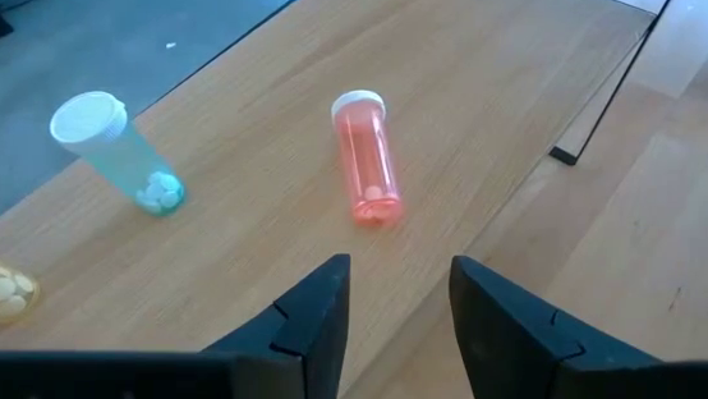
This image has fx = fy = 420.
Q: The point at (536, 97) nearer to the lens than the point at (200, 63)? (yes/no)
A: yes
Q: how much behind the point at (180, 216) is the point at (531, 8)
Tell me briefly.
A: Estimated 2.1 inches.
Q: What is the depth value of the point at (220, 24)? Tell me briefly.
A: Approximately 75.9 inches.
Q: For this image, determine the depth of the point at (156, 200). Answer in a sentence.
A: I'd estimate 8.0 inches.
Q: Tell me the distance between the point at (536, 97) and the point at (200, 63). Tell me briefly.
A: ~71.7 inches
